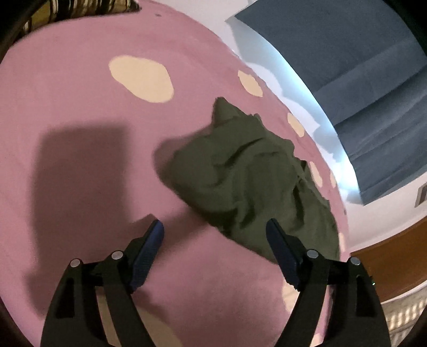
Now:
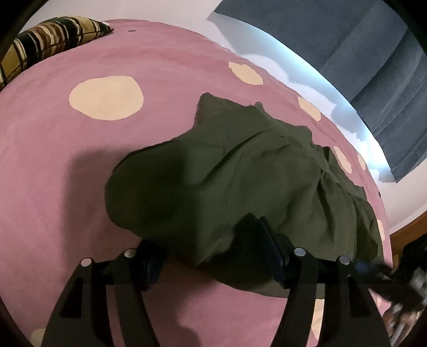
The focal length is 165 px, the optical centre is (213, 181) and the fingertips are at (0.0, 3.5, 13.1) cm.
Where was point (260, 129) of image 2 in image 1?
[259, 137]
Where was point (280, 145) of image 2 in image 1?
[273, 151]
